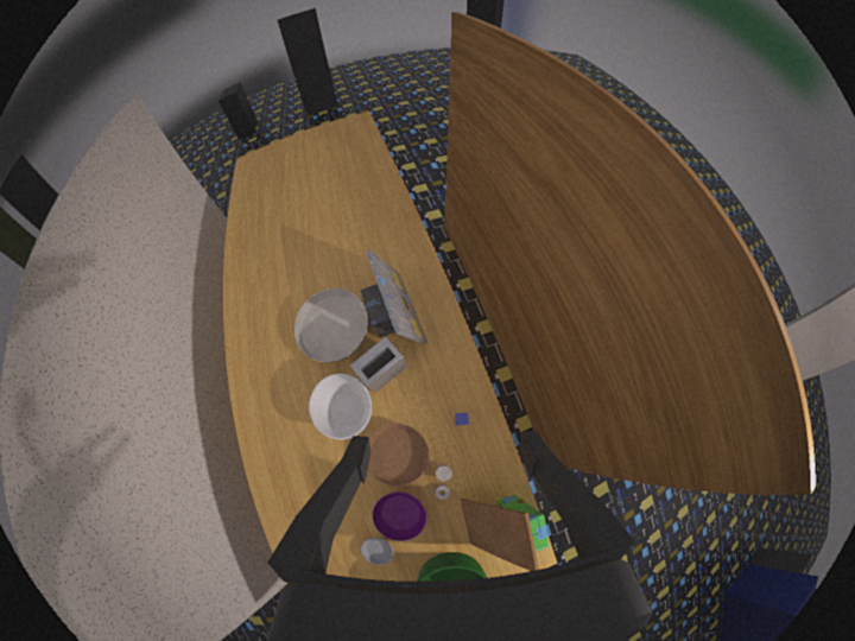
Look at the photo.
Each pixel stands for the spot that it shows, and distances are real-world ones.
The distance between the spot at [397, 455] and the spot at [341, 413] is 124 mm.
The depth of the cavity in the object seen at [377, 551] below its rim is 10 mm.
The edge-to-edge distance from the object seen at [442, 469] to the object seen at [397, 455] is 16 mm.
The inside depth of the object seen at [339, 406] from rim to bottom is 46 mm.
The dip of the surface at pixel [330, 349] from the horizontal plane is 0 deg.
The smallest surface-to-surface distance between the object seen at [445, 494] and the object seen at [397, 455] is 36 mm.
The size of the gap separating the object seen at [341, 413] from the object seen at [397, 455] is 20 mm.
